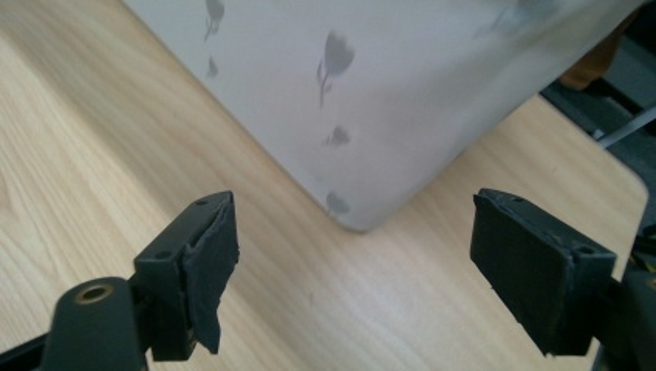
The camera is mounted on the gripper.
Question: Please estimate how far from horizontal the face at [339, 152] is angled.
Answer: approximately 88 deg

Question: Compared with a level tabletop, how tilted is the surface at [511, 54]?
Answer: approximately 88 deg

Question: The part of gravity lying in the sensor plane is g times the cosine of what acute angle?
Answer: approximately 57 deg

